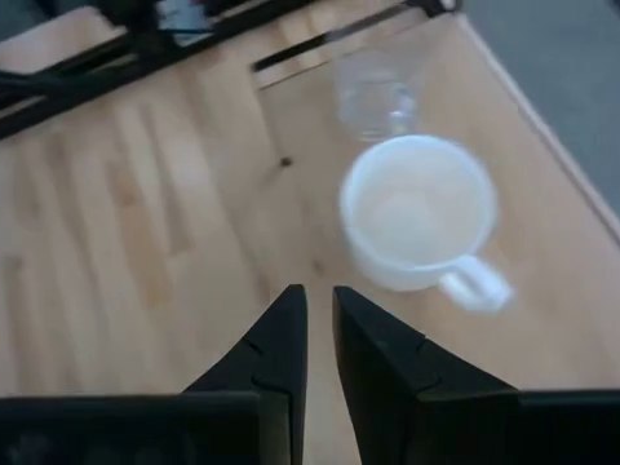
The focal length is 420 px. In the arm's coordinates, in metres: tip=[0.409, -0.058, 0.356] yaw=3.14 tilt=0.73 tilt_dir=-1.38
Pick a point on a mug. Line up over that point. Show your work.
Mug: at (417, 212)
Spot straight below the gripper: (358, 369)
Error right in the picture ≈ 0.049 m
Error up in the picture ≈ 0.092 m
Picture right, in the arm's axes = (cos(yaw), sin(yaw)) = (cos(3.14), sin(3.14)) = (-1.000, 0.002)
Picture up, in the arm's axes = (-sin(yaw), cos(yaw)) = (-0.002, -1.000)
Move = error right · picture right + error up · picture up = 0.049 · (-1.000, 0.002) + 0.092 · (-0.002, -1.000) = (-0.049, -0.092) m
Goal = tip + move = (0.409, -0.058) + (-0.049, -0.092) = (0.360, -0.150) m
Length of the move = √((-0.049)² + (-0.092)²) = 0.104 m
Already lined up (within 0.02 m)? 0.104 ≥ 0.02, so no
